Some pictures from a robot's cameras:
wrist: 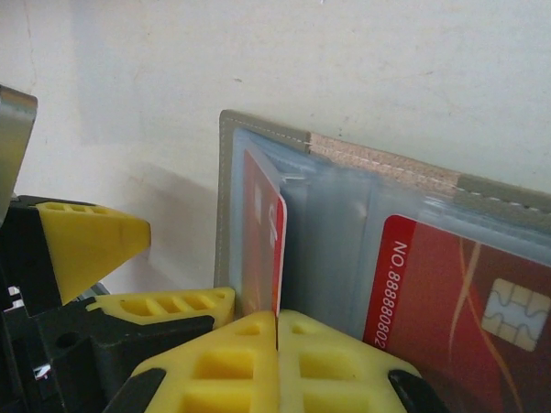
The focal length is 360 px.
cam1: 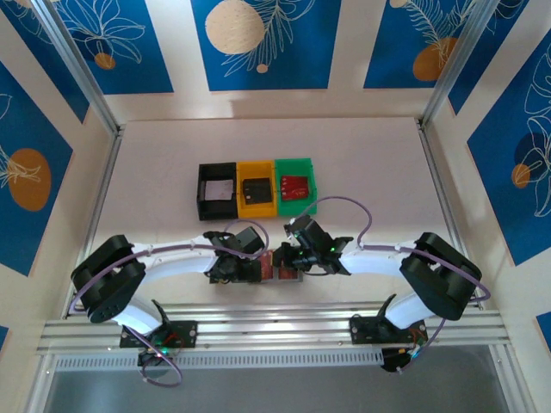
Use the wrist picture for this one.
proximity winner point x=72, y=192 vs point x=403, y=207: point x=403, y=207
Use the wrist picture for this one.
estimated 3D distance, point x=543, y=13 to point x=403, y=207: 2.0 inches
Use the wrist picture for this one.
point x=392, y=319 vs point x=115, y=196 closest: point x=392, y=319
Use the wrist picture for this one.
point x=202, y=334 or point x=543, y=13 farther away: point x=202, y=334
